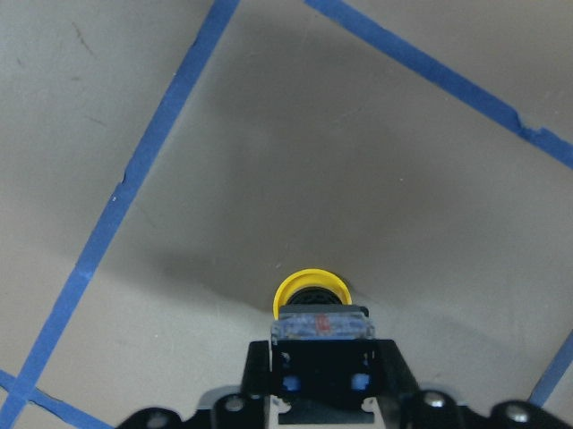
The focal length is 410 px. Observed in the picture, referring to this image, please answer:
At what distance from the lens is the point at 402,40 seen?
19.6cm

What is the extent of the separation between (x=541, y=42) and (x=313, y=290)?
16.2cm

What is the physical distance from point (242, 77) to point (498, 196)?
13.9cm

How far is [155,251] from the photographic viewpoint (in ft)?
0.673

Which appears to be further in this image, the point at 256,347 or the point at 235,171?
the point at 235,171

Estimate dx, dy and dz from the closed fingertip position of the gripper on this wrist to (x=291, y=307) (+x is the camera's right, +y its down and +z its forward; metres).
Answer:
(-0.011, -0.021, 0.003)

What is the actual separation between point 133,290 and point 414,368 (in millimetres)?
150

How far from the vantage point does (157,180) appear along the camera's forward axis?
20.1cm

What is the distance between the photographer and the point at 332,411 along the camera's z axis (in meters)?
0.140

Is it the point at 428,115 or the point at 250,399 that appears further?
the point at 428,115

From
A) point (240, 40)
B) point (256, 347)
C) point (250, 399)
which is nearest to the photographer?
point (250, 399)

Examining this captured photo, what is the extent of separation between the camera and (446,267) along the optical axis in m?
0.210

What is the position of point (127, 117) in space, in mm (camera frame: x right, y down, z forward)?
(-78, -46, 197)

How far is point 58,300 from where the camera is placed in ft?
0.678

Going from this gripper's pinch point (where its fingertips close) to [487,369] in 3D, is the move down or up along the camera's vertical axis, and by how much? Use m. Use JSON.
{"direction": "down", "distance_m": 0.024}

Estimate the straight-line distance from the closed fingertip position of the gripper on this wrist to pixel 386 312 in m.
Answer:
0.064

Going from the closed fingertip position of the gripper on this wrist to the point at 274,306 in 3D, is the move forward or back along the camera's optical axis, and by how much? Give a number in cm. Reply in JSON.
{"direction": "forward", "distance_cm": 4.3}

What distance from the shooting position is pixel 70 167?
0.653 feet

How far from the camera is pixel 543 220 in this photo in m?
0.209

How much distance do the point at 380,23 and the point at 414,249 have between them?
4.36 inches

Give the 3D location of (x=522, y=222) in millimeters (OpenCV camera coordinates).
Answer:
(117, 5, 209)

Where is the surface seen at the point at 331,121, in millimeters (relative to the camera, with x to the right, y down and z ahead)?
(20, -45, 200)

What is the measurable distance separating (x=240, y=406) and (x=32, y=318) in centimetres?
15.1

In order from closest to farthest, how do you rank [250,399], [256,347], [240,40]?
[250,399], [256,347], [240,40]

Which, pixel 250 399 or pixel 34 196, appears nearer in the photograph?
pixel 250 399

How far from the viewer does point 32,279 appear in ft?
0.673

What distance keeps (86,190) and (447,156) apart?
0.580 feet
